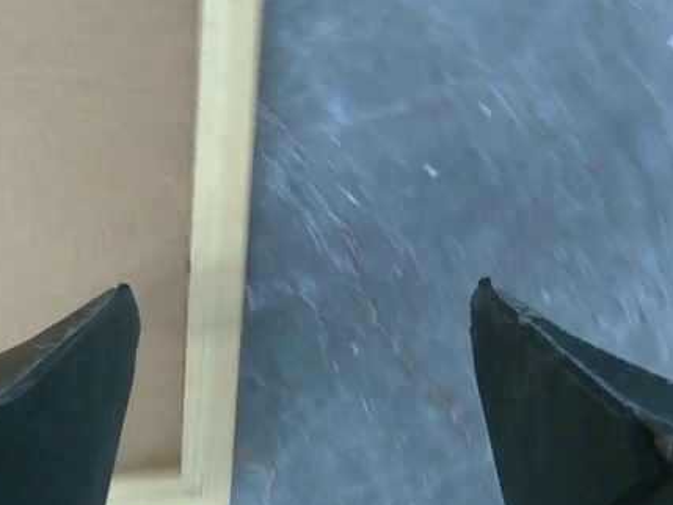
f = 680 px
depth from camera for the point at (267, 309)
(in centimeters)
Roughly 21.4 centimeters from the viewpoint.

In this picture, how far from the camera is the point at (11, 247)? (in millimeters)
The camera is 182 millimeters from the point at (11, 247).

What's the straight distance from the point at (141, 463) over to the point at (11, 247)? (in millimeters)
Looks like 80 millimeters.

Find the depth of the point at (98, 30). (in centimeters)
Looks like 17.3 centimeters.

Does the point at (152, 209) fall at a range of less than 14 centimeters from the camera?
No

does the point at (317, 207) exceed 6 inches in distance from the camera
Yes

